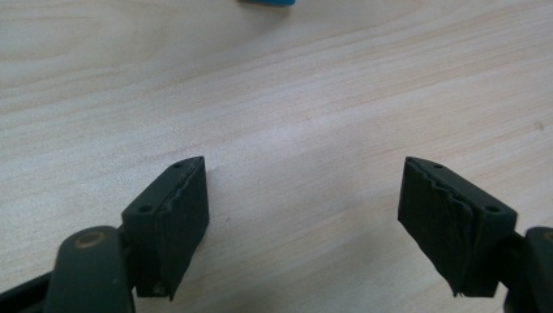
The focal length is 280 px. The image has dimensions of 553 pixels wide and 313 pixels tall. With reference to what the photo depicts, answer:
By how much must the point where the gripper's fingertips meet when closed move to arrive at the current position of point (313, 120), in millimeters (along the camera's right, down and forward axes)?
(7, -23, 11)

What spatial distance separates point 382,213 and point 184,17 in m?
0.120

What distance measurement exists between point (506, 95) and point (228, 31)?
0.152 metres

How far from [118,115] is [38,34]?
4.3 centimetres

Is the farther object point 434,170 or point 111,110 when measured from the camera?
point 111,110

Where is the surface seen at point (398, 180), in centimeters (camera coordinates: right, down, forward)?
(5.4, 1.1, 12.6)

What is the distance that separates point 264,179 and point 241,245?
0.027 m

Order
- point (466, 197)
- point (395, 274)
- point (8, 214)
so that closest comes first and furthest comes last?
point (466, 197)
point (8, 214)
point (395, 274)

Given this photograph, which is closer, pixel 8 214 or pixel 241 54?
pixel 8 214

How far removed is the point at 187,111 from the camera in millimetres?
113

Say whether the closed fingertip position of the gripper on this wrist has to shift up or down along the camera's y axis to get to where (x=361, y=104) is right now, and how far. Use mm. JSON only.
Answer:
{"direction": "up", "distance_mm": 32}

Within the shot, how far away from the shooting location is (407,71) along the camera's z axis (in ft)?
0.470

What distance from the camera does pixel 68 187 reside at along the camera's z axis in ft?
0.320

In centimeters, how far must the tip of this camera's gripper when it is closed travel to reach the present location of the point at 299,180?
0.4

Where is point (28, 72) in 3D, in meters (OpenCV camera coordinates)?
(-0.090, -0.031, 0.102)

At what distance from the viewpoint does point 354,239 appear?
11.5 cm

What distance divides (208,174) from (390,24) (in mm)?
122

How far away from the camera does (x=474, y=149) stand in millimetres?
140

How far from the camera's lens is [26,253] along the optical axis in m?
0.090

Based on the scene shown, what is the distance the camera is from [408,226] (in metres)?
0.091

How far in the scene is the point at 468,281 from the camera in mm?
67

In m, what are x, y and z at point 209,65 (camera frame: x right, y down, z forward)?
(-0.029, -0.039, 0.120)

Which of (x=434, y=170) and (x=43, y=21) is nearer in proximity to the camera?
(x=434, y=170)

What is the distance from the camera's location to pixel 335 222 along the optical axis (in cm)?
11.5

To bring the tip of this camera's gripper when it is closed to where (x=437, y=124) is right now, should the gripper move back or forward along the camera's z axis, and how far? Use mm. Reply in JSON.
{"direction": "forward", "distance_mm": 25}

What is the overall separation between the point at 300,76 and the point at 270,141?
35 millimetres

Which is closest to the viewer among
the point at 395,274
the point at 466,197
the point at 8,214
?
the point at 466,197
